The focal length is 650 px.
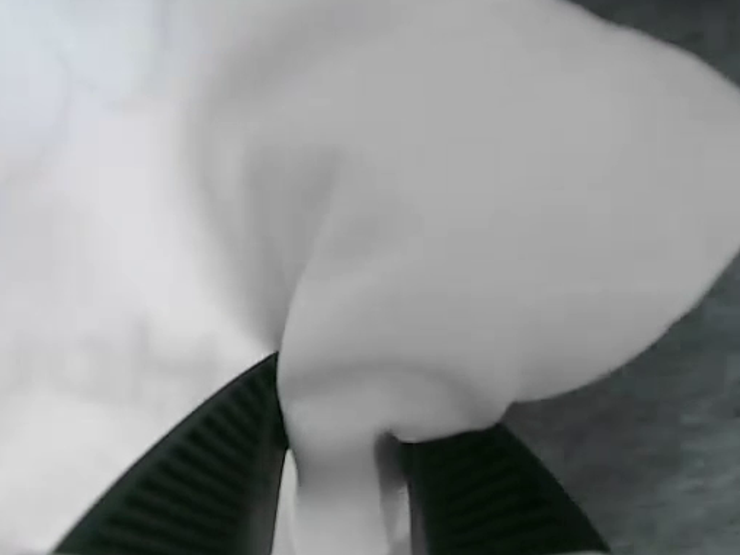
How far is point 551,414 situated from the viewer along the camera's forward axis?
16.1 centimetres

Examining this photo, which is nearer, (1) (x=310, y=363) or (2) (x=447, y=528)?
(2) (x=447, y=528)

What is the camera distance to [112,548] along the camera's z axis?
0.089m

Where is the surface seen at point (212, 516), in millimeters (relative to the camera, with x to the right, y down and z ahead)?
(-22, 34, 96)

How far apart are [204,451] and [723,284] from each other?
0.112m

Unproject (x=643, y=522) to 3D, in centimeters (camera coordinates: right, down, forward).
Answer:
(7.4, 6.6, 17.7)

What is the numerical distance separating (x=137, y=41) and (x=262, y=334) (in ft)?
0.227

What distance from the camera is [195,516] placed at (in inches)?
3.78

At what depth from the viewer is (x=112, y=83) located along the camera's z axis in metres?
0.137

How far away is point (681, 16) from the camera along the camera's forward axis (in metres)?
0.116

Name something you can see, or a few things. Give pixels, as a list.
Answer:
- white shirt (393, 202)

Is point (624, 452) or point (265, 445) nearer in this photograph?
point (265, 445)

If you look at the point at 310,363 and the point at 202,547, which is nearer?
the point at 202,547

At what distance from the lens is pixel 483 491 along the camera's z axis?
3.97 inches

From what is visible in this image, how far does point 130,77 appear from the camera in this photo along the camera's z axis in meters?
0.136

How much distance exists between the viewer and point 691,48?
0.391 feet

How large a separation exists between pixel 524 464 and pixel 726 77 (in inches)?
3.21
